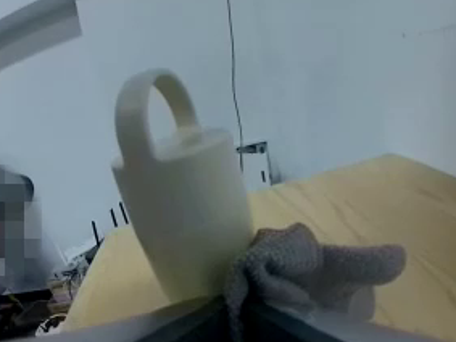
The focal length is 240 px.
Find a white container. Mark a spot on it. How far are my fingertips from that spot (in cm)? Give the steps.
Where the fingertips would meet: pixel (220, 291), depth ≈ 10.7 cm
White container: pixel (181, 187), depth ≈ 9.2 cm
Forward = object depth - fingertip depth = 9.2 - 10.7 = -1.5 cm
Right of the fingertips ≈ -1.4 cm
Down from the fingertips ≈ -4.9 cm
Distance = sqrt(forward^2 + right^2 + down^2) = sqrt((-1.5)^2 + (-1.4)^2 + (-4.9)^2) = 5.3 cm
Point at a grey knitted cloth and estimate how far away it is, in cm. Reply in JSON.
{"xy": [286, 265], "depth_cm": 8.5}
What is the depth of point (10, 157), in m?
0.90
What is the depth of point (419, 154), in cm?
40.4
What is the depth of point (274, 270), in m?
0.09
